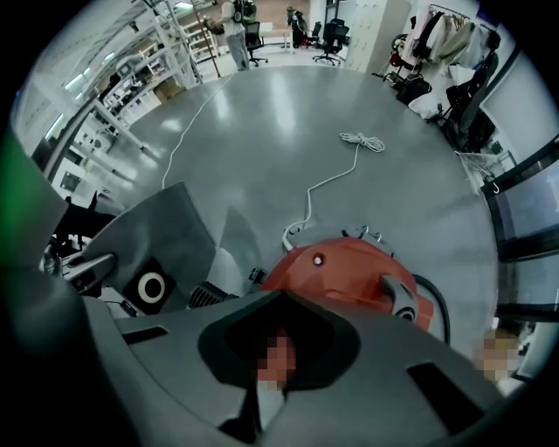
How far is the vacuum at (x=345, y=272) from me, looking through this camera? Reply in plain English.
Depth: 116mm.
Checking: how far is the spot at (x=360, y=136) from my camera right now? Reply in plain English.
Its depth is about 639mm.
